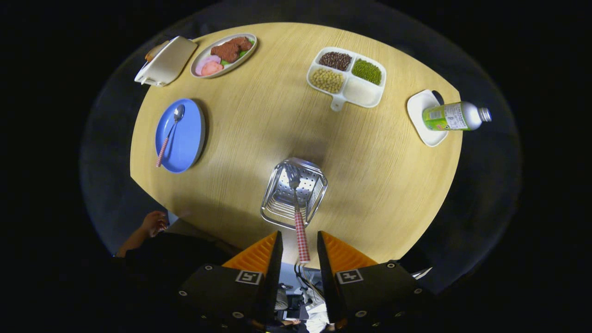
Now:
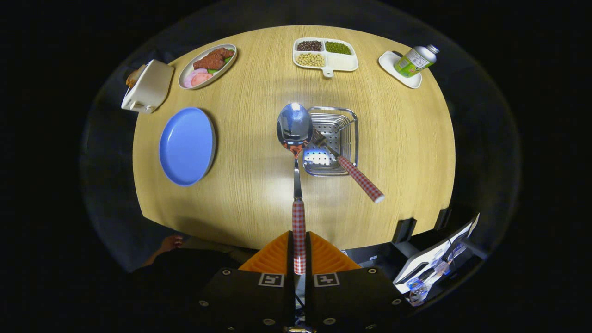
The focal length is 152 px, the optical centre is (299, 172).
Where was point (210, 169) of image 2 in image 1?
[194, 164]
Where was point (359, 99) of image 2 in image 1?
[358, 144]
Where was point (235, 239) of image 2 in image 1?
[202, 227]
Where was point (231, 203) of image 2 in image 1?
[205, 200]
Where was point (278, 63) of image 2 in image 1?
[291, 73]
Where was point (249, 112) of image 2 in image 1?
[241, 124]
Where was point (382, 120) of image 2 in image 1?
[371, 172]
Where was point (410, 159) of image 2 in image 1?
[378, 216]
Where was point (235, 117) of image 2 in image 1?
[227, 124]
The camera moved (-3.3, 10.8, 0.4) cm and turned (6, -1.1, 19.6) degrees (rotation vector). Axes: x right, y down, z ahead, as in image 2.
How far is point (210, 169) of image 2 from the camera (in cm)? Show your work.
Match in image 1: (194, 164)
Lens distortion: too large to triangulate
Depth by eye ≈ 31.0 cm
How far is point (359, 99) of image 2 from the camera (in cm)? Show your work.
Match in image 1: (358, 144)
Lens distortion: too large to triangulate
Depth by eye ≈ 26.7 cm
